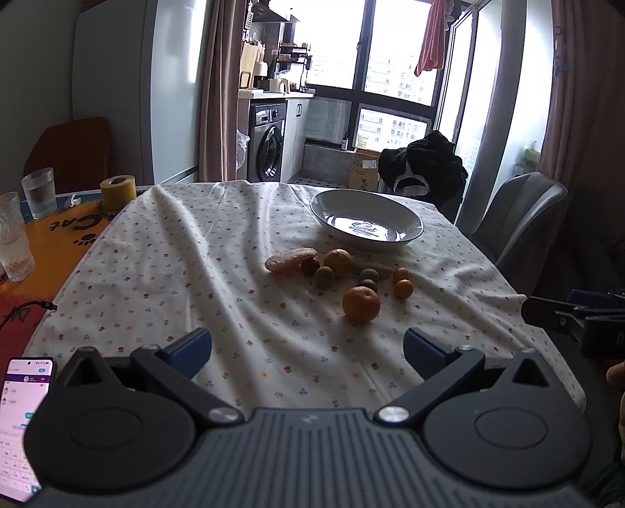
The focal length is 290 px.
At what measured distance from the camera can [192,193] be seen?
0.578 m

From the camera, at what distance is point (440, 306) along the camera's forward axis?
36.6 centimetres

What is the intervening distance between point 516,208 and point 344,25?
246.9cm

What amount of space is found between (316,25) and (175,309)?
313.5 centimetres

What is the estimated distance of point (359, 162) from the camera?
2.507 m

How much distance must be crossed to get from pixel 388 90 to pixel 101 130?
2.542 metres

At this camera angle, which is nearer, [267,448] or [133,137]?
[267,448]

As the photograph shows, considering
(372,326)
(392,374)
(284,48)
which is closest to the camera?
(392,374)

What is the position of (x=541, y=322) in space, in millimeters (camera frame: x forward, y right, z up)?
(137, 149, -40)

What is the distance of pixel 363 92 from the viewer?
2.492m

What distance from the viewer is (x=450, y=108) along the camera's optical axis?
2018 mm

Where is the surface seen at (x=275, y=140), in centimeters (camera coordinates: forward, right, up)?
(202.2, -23.9, 89.0)

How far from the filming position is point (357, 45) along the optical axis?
2254 millimetres

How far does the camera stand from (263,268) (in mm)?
382

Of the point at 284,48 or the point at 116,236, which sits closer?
the point at 116,236

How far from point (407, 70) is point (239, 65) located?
1.934 m

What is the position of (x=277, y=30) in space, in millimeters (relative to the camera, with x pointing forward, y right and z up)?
(2229, -304, 2312)

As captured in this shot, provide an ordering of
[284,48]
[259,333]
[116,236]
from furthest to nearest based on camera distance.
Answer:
[284,48], [116,236], [259,333]

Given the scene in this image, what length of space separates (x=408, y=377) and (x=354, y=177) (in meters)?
2.501

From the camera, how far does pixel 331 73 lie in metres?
2.511

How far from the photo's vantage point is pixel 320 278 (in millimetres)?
358

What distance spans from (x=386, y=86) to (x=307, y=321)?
112.18 inches
